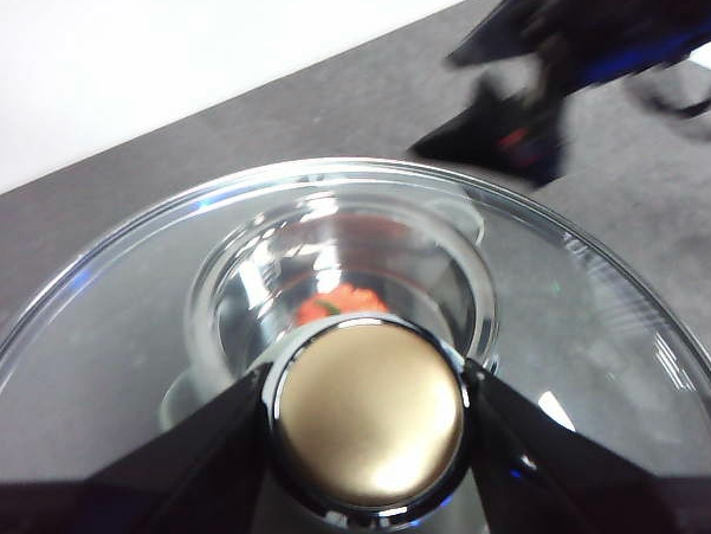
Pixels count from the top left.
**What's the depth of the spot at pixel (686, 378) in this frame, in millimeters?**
around 165 mm

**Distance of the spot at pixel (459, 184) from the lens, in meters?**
around 0.198 m

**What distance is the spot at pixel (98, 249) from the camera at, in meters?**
around 0.177 m

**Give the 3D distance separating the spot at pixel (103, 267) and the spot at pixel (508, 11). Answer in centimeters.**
around 27.4 cm

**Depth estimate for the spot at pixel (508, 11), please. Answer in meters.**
around 0.324 m

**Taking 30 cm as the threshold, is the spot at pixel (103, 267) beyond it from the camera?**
no

